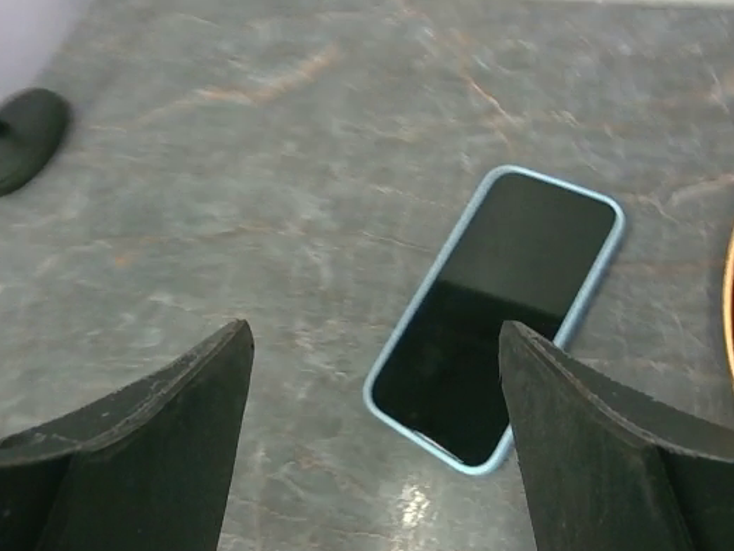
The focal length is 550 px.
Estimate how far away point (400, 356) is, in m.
0.28
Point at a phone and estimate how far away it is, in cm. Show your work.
Position in the image: (530, 246)
Edge pixels: (420, 446), (563, 182)
Span in pixels = sqrt((563 - 420)^2 + (446 - 182)^2) = 300 px
Real span ≈ 15.1 cm
Distance = focal length * real span / span in pixels = 550 * 15.1 / 300 = 27.7 cm
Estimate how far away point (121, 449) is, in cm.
7.5
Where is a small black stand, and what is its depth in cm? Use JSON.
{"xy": [21, 137], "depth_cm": 48.5}
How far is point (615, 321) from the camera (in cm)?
25.9
